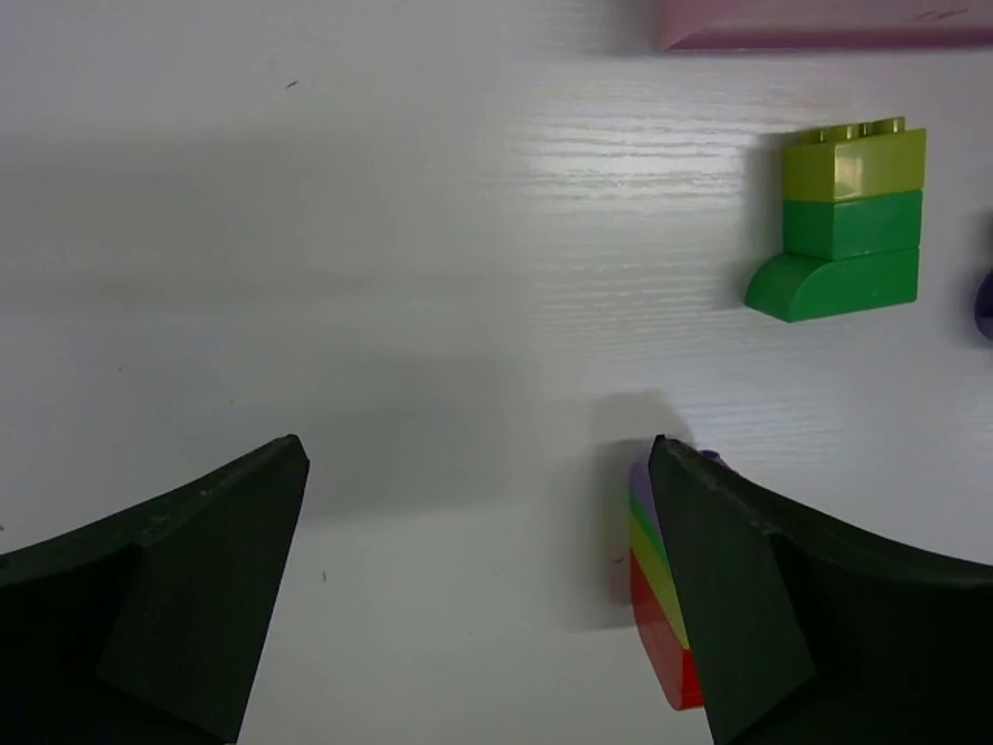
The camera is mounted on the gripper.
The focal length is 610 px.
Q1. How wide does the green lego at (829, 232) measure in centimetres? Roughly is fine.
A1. 2

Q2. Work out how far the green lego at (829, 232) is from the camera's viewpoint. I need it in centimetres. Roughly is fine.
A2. 20

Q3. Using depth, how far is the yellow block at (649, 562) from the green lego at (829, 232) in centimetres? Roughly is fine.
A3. 14

